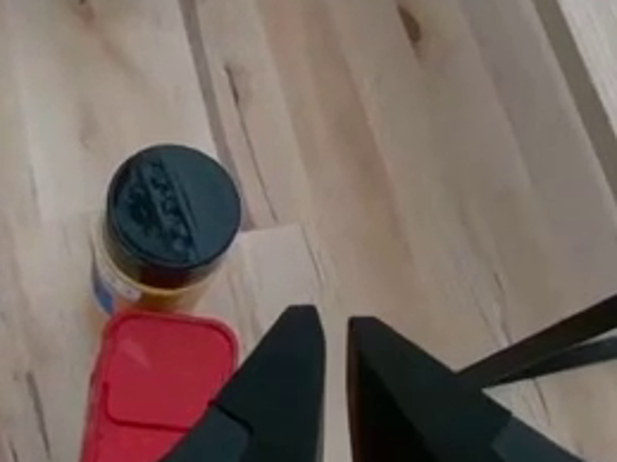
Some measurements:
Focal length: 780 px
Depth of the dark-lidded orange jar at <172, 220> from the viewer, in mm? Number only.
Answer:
252
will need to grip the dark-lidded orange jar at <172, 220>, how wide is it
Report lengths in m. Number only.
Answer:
0.046
